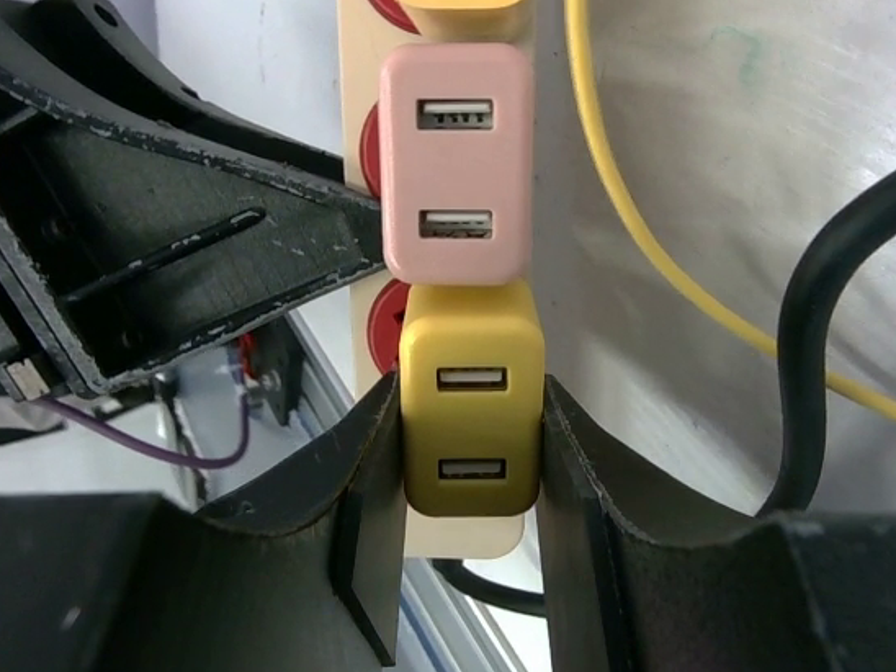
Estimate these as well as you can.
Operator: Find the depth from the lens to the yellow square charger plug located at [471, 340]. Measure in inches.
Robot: 4.4in or so.
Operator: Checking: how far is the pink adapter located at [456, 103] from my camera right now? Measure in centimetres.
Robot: Approximately 10.4cm.
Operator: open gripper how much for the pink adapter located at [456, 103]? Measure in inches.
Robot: Close to 1.0in.
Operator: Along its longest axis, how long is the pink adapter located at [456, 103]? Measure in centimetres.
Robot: I'd put the pink adapter located at [456, 103] at 3.9cm.
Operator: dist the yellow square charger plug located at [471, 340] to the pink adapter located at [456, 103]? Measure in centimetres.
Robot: Straight line: 4.0cm.
